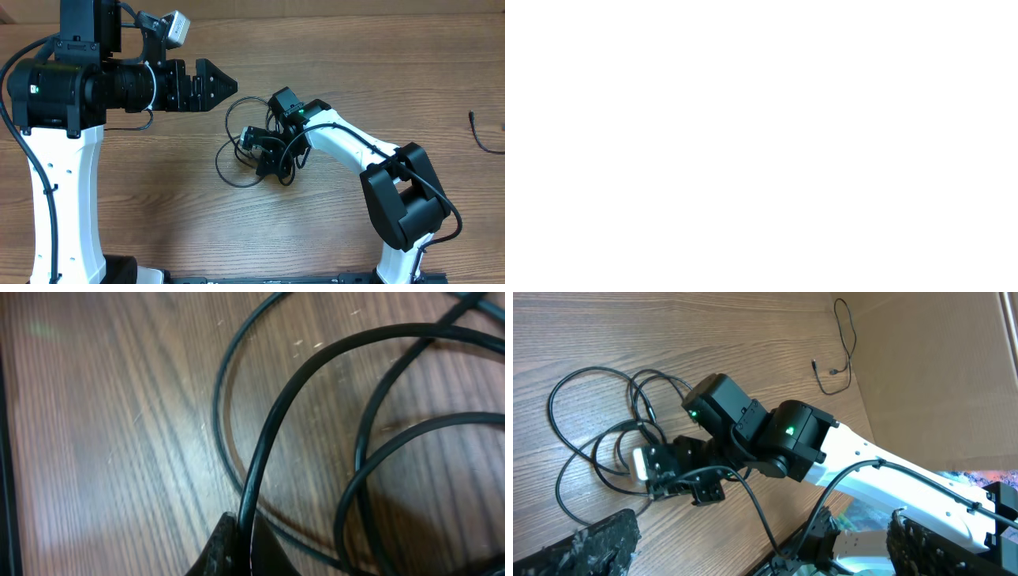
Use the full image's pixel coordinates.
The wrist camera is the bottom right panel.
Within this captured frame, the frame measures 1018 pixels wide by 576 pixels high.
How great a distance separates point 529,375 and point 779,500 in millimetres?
524

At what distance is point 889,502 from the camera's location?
26.5cm

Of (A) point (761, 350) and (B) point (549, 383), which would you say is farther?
(A) point (761, 350)

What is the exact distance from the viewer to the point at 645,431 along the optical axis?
0.452m

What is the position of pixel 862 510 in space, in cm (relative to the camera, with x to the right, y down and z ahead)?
(43.6, 34.4, 116.1)

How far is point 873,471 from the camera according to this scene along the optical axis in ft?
0.855

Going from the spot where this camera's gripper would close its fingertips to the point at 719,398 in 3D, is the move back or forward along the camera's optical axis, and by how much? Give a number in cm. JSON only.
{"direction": "forward", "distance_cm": 17.8}

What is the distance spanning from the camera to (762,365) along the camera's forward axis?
661 mm

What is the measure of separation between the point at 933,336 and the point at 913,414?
0.249 m

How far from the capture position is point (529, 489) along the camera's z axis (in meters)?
0.345

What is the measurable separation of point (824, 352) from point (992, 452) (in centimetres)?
58.9

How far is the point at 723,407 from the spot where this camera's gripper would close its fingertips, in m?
0.196

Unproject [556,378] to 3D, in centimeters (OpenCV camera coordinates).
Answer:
(-31.5, -8.4, 38.1)

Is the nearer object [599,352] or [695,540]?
[599,352]

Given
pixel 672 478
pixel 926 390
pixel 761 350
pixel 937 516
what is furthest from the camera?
pixel 926 390

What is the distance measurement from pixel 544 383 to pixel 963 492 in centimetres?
55.5

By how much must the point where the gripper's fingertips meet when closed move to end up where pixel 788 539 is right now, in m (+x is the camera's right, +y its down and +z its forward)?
(0.055, 0.225, 0.536)

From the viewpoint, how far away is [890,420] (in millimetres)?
931

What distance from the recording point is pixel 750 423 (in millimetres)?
295

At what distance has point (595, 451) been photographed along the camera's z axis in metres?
0.398

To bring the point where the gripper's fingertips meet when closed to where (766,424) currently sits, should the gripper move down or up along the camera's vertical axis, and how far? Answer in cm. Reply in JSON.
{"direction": "up", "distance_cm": 4.6}

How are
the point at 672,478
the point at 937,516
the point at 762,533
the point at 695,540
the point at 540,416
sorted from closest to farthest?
1. the point at 937,516
2. the point at 672,478
3. the point at 540,416
4. the point at 695,540
5. the point at 762,533

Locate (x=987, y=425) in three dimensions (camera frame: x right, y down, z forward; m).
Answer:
(0.649, -0.025, 0.743)

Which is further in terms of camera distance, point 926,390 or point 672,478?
point 926,390

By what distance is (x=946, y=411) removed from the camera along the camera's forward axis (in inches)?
31.62

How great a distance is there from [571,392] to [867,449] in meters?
0.431

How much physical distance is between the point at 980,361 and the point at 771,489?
2.238 feet
